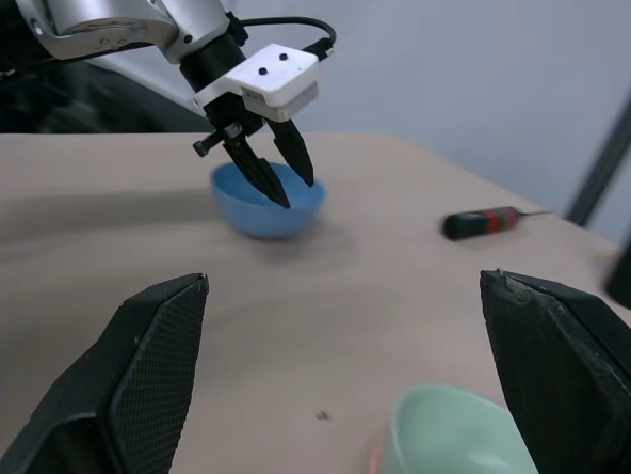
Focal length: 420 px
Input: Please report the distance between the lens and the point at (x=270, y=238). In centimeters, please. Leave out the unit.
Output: 45.0
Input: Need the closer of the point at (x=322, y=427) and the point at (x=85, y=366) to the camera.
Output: point at (x=85, y=366)
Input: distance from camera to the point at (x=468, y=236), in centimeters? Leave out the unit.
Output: 55.0
